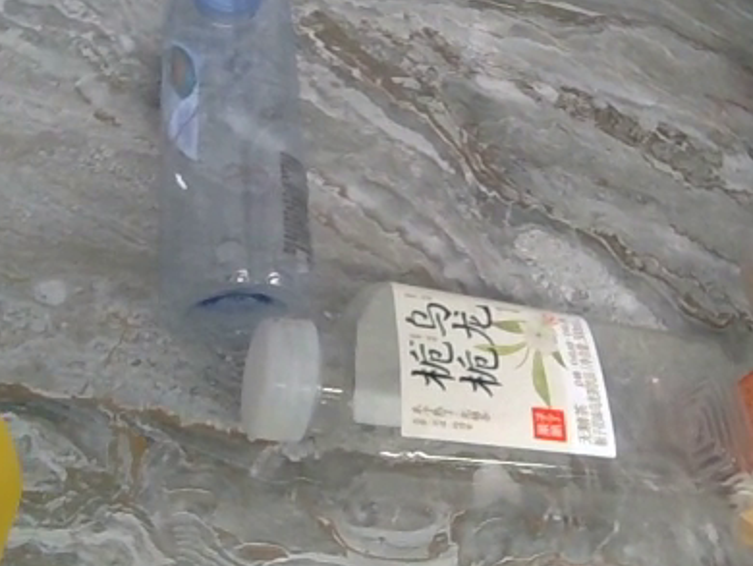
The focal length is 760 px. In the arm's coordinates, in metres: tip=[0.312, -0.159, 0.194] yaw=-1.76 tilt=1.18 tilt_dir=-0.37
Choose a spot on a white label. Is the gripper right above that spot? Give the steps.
White label: pixel (468, 377)
Going straight down, the gripper lands: below the picture
Offset right in the picture ~ 0.081 m
Offset up in the picture ~ 0.079 m
Picture right, in the arm's axes = (cos(yaw), sin(yaw)) = (cos(-1.76), sin(-1.76)) = (-0.188, -0.982)
Picture up, in the arm's axes = (-sin(yaw), cos(yaw)) = (0.982, -0.188)
Move = offset right * picture right + offset up * picture up = 0.081 * (-0.188, -0.982) + 0.079 * (0.982, -0.188) = (0.062, -0.094) m
Goal = tip + move = (0.312, -0.159) + (0.062, -0.094) = (0.374, -0.253) m
Length of the move = sqrt(0.062**2 + (-0.094)**2) = 0.113 m
Lined up (within 0.02 m)? 0.113 >= 0.02, so no
